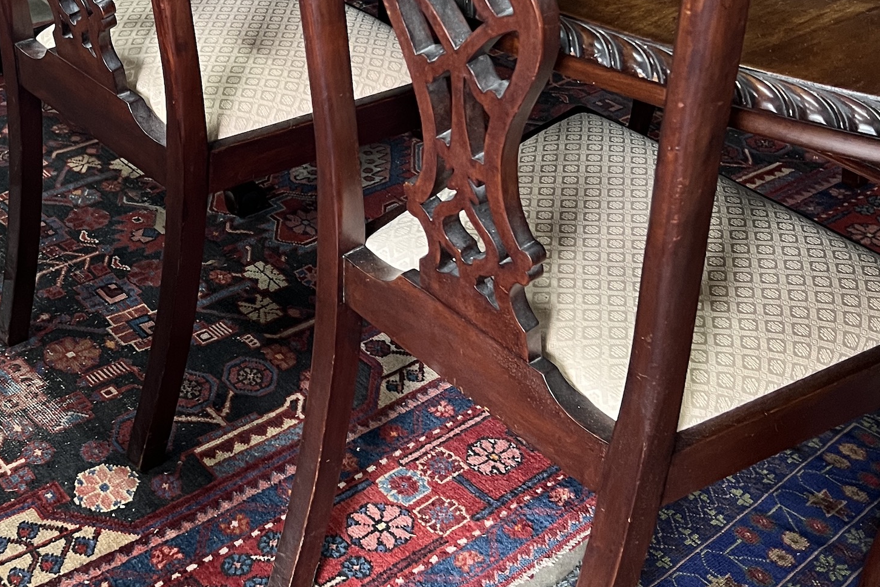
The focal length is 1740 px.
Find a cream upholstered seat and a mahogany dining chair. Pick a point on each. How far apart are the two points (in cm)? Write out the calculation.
Cream upholstered seat: at (246, 48), depth ≈ 200.5 cm
Mahogany dining chair: at (137, 42), depth ≈ 201.8 cm
Difference in the image plane ≈ 12.7 cm
Depth difference = 201.8 − 200.5 = 1.3 cm
Straight-line distance = √(difference in the image plane² + depth difference²) = √(12.7² + 1.3²) = 12.8 cm
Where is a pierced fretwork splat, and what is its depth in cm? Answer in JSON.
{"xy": [466, 58], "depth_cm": 139.5}
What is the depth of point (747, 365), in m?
1.54
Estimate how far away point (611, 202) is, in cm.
172.1
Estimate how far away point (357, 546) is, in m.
1.98
